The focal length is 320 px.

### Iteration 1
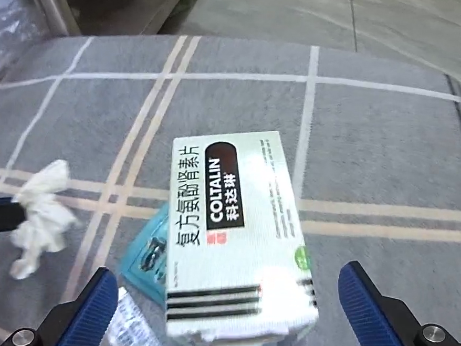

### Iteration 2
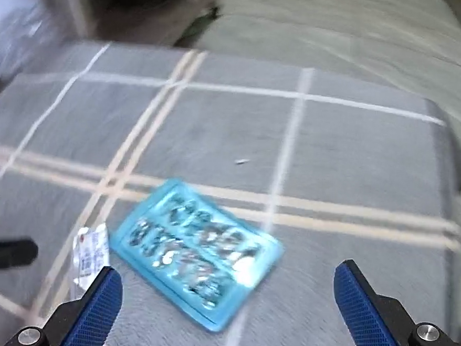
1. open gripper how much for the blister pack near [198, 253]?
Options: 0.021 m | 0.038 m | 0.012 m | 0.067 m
0.067 m
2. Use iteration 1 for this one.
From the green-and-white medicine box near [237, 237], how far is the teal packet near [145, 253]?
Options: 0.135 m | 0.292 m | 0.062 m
0.062 m
